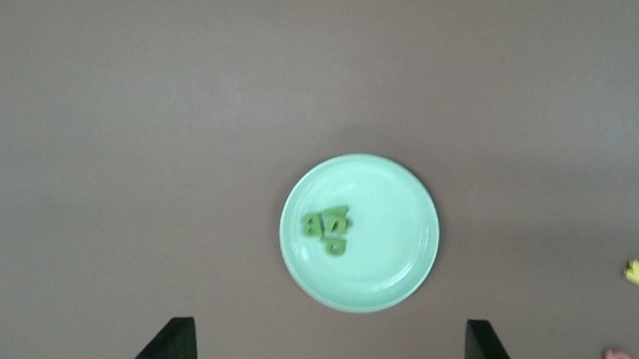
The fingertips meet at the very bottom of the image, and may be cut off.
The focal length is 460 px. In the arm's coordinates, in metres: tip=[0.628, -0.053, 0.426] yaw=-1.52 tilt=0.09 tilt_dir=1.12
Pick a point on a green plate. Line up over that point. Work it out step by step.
Green plate: pixel (391, 233)
Going straight down, the gripper lands at: (376, 205)
Offset right in the image ≈ 0.018 m
Offset up in the image ≈ -0.037 m
Image right, in the arm's axes = (cos(yaw), sin(yaw)) = (cos(-1.52), sin(-1.52)) = (0.051, -0.999)
Image up, in the arm's axes = (-sin(yaw), cos(yaw)) = (0.999, 0.051)
Move = offset right × image right + offset up × image up = 0.018 × (0.051, -0.999) + (-0.037) × (0.999, 0.051) = (-0.036, -0.020) m
Target = tip + move = (0.628, -0.053) + (-0.036, -0.020) = (0.592, -0.073) m
Distance to move = √((-0.036)² + (-0.020)²) = 0.041 m
Lined up before the move (within 0.02 m)? 0.041 ≥ 0.02, so no
